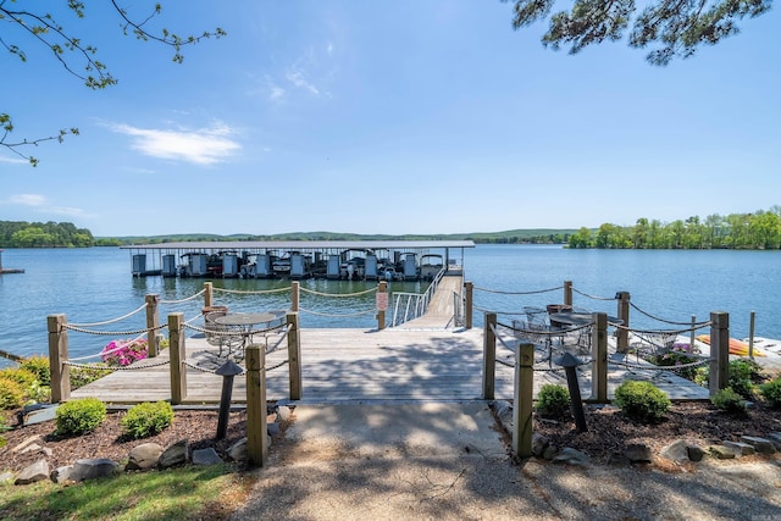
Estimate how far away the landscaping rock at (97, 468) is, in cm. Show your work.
Edges: (72, 471), (118, 465)
Physical size ≈ 37.3 cm
Size in the image = √((118 - 72)² + (471 - 465)²) = 46 px
Focal length ≈ 380 px
Distance from the camera = focal length × physical size / size in the image = 380 × 37.3 / 46 = 308.1 cm
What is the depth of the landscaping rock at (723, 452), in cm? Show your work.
Edges: (708, 449), (735, 455)
Physical size ≈ 23.7 cm
Size in the image = √((735 - 708)² + (455 - 449)²) = 28 px
Distance from the camera = focal length × physical size / size in the image = 380 × 23.7 / 28 = 321.6 cm
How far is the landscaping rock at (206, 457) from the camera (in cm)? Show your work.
Edges: (191, 459), (219, 455)
Physical size ≈ 24.4 cm
Size in the image = √((219 - 191)² + (459 - 455)²) = 28 px
Distance from the camera = focal length × physical size / size in the image = 380 × 24.4 / 28 = 331.1 cm
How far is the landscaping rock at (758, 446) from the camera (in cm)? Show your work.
Edges: (741, 440), (775, 449)
Physical size ≈ 31.1 cm
Size in the image = √((775 - 741)² + (449 - 440)²) = 35 px
Distance from the camera = focal length × physical size / size in the image = 380 × 31.1 / 35 = 337.7 cm
